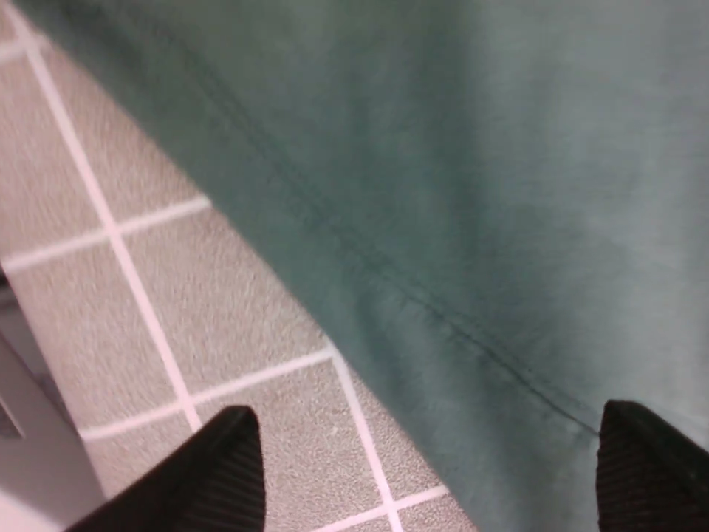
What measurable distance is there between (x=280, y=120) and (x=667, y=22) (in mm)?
101

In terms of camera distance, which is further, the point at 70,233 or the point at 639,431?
the point at 70,233

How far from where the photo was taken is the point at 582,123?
16.9 centimetres

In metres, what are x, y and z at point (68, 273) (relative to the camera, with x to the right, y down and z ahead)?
(-0.070, 0.002, 0.172)

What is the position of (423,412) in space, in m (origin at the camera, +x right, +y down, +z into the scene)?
(0.018, 0.039, 0.176)

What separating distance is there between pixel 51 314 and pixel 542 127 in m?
0.132

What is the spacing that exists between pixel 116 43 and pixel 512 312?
11.6 centimetres

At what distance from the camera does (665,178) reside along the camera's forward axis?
0.172 meters

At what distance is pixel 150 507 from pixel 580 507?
0.141 metres

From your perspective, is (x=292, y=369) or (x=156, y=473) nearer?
(x=156, y=473)

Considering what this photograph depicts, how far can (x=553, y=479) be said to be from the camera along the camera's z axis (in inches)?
7.16

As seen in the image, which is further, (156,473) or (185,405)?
(185,405)

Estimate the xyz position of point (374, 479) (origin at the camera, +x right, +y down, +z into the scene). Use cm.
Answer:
(0.5, 5.9, 18.3)

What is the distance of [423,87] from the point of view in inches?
6.54

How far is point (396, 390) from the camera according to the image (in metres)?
0.176

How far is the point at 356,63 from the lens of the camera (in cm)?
16.4

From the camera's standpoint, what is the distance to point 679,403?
18.1 centimetres

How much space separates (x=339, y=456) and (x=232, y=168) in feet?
0.266

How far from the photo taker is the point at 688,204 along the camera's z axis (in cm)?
17.3

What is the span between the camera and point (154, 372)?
177mm
